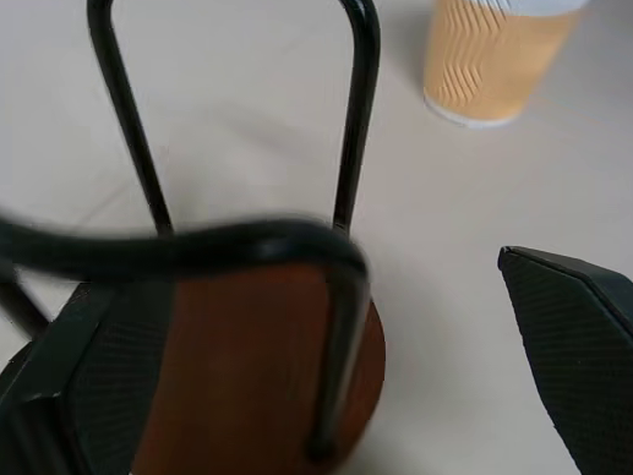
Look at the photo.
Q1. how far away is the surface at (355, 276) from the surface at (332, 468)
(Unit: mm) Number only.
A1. 110

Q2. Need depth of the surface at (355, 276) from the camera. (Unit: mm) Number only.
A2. 68

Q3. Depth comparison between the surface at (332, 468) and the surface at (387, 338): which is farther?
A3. surface at (387, 338)

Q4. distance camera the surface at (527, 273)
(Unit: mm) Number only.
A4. 96

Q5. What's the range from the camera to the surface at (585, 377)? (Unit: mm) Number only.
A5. 75

